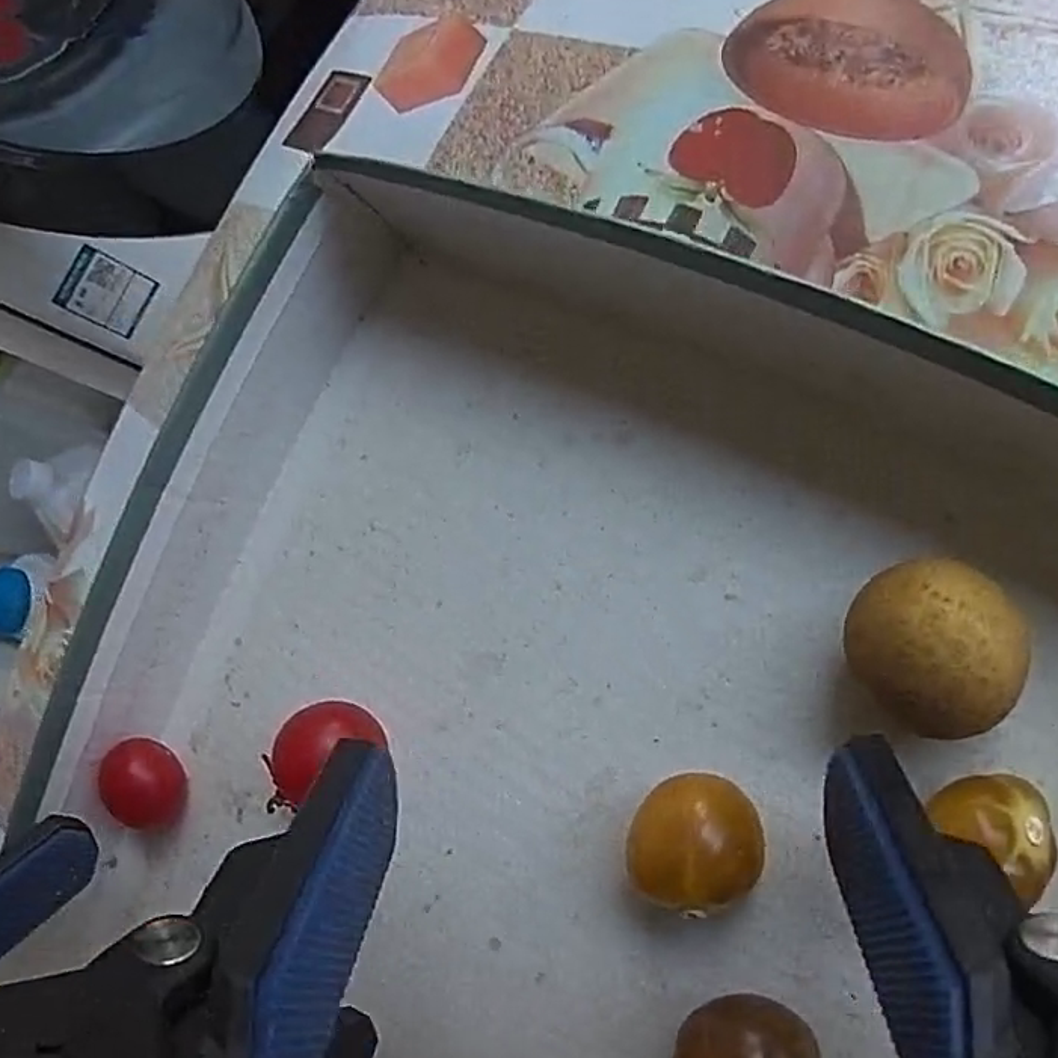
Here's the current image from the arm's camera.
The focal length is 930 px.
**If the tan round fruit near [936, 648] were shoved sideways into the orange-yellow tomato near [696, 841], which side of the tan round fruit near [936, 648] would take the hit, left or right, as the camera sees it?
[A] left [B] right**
[A]

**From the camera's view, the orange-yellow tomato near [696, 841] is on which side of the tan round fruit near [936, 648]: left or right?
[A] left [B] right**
[A]

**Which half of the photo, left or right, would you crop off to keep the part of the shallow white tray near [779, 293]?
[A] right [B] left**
[B]

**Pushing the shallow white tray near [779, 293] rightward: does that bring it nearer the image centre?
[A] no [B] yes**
[A]

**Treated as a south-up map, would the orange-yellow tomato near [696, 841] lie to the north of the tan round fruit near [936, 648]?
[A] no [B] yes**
[B]

